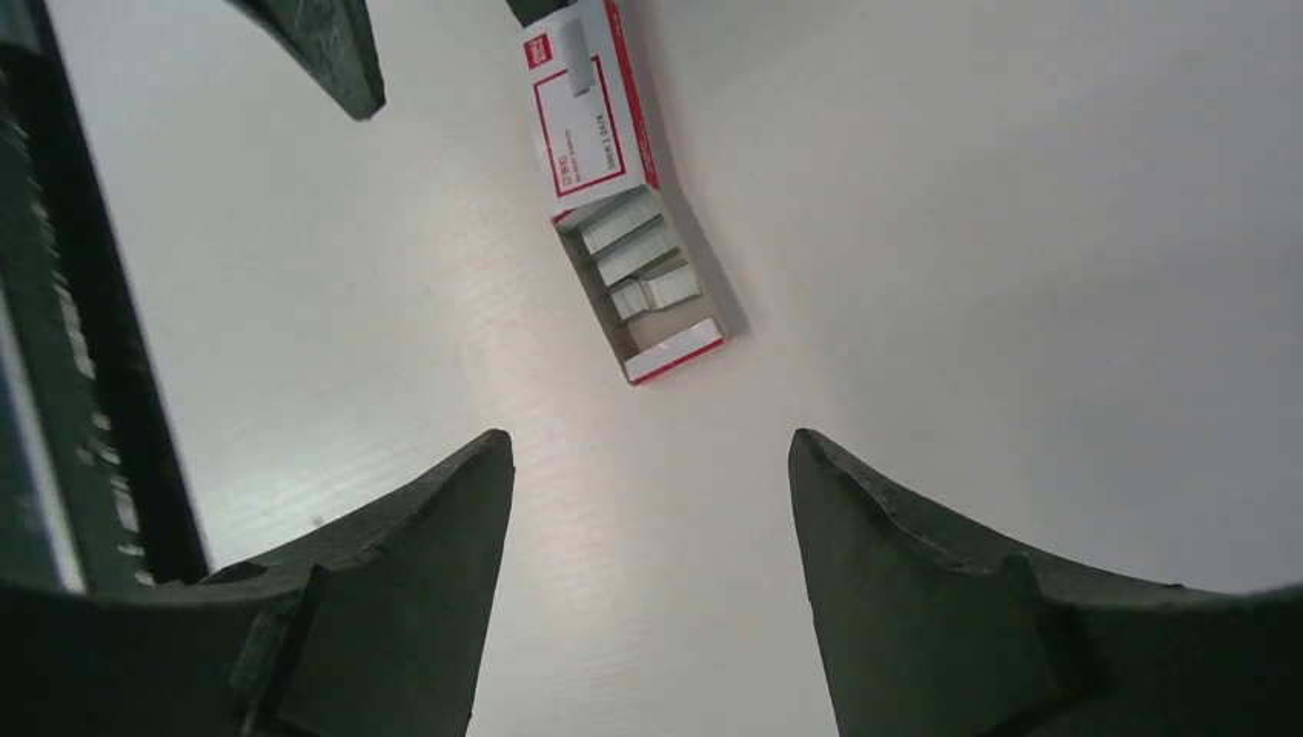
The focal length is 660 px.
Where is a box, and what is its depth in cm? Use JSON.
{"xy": [600, 145], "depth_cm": 22.4}
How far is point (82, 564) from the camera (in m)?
0.331
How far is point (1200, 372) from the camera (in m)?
0.184
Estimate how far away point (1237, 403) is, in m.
0.182
